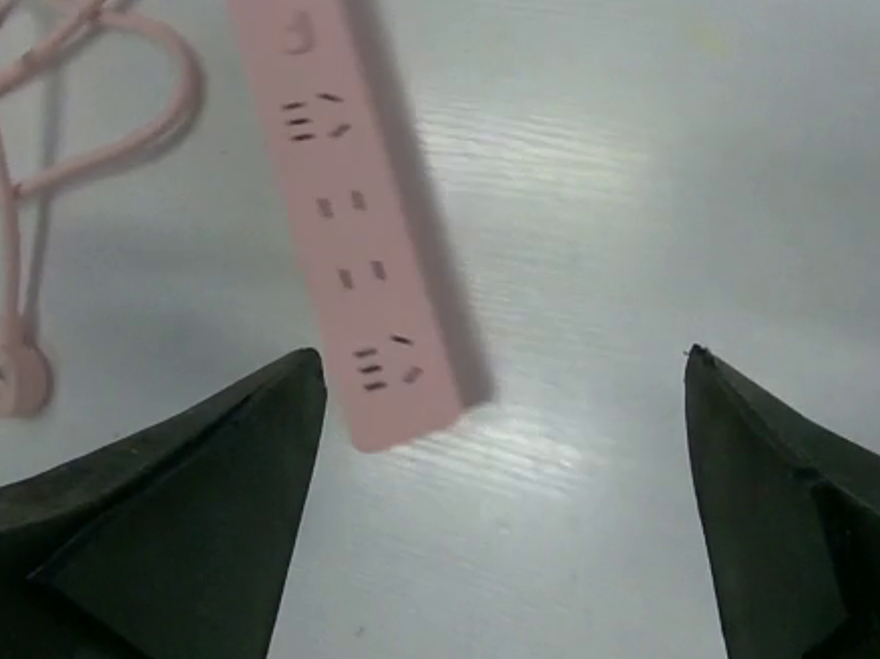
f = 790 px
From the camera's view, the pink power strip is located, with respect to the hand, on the left.
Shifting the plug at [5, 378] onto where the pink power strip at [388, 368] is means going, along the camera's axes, 19.5 centimetres right, 1.4 centimetres up and 7.4 centimetres back.
